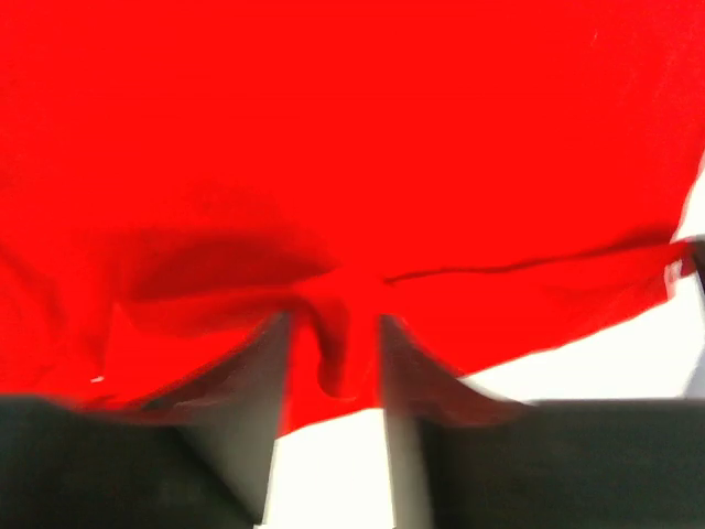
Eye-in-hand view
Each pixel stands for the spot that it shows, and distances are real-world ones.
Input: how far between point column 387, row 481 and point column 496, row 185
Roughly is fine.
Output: about 0.28 m
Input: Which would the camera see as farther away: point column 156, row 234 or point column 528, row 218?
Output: point column 528, row 218
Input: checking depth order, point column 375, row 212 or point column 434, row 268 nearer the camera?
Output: point column 375, row 212
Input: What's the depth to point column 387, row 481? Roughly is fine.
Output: about 0.39 m
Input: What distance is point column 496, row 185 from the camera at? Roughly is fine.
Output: about 0.32 m
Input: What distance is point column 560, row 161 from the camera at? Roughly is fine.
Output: about 0.34 m
